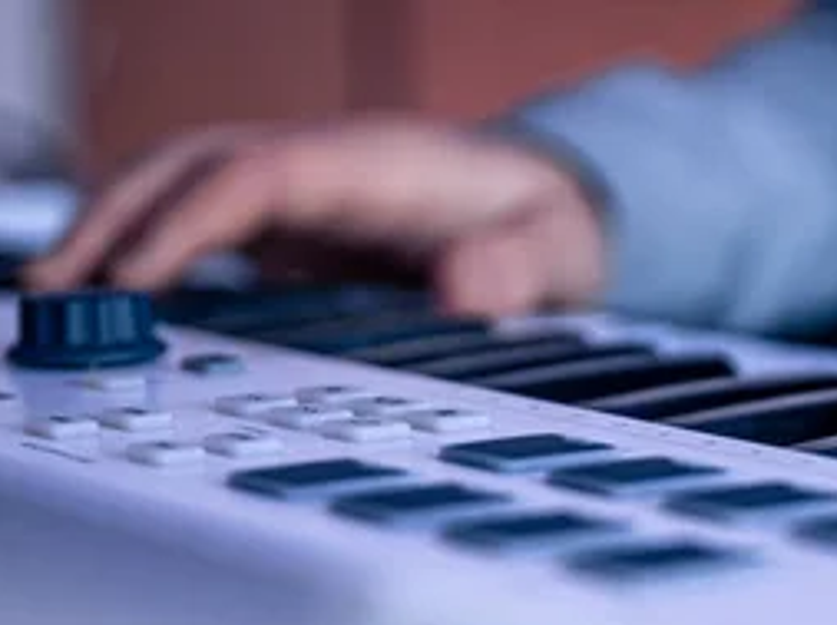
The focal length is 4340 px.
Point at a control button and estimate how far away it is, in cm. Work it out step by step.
Pixel: (527, 530)
Opposite edges: (448, 537), (623, 527)
Apparent size = sqrt((623 - 448)^2 + (537 - 527)^2) = 175 px
Actual size ≈ 2.9 cm
Depth = focal length * actual size / apparent size = 4340 * 2.9 / 175 = 71.9 cm
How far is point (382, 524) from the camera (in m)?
0.744
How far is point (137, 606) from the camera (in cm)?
76.7
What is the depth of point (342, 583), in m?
0.721
